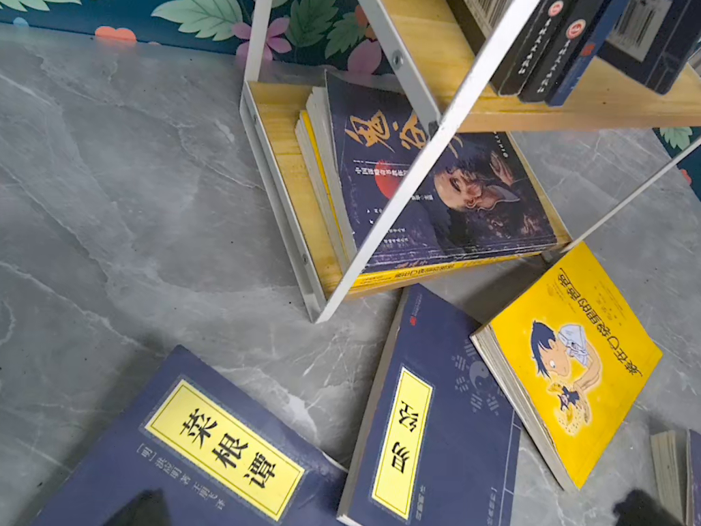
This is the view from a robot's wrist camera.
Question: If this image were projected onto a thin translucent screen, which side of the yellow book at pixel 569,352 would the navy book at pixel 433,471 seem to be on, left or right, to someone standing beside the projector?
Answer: Left

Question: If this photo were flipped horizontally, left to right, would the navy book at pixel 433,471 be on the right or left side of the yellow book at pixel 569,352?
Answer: Right

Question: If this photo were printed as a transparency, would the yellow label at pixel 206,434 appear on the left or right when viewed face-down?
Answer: Right

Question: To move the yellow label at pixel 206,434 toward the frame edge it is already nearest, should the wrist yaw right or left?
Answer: Right

